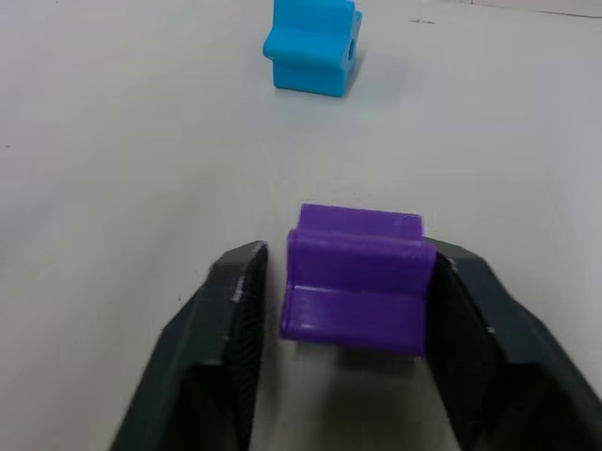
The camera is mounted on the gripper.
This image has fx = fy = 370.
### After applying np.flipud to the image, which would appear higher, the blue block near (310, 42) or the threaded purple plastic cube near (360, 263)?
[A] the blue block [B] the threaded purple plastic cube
B

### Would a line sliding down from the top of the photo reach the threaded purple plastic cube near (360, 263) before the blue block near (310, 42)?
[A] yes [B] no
B

